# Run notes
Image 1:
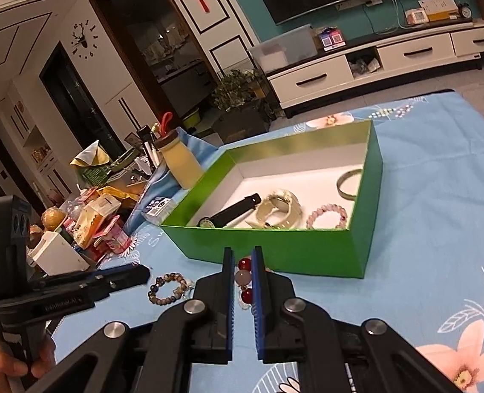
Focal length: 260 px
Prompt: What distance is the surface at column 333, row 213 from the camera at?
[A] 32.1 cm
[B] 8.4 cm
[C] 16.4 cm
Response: [A] 32.1 cm

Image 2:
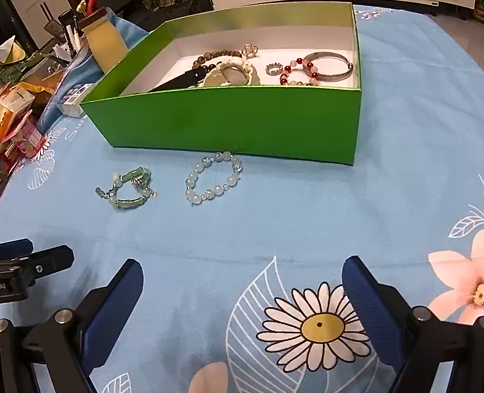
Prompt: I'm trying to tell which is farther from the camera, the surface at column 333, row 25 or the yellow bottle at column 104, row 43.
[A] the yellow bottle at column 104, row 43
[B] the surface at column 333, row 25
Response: [A] the yellow bottle at column 104, row 43

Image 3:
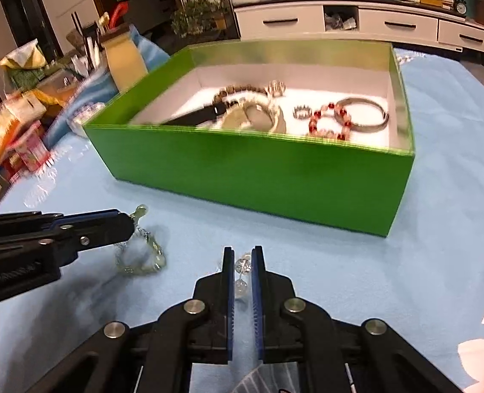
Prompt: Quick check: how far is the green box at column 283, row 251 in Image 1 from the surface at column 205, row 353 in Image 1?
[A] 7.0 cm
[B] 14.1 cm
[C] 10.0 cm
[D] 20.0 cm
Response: [D] 20.0 cm

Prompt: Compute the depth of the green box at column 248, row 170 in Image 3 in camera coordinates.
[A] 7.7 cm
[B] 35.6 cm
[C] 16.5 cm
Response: [C] 16.5 cm

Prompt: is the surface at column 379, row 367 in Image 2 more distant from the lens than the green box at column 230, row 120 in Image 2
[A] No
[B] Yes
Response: [A] No

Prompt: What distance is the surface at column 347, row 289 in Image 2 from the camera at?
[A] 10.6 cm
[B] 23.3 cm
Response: [A] 10.6 cm

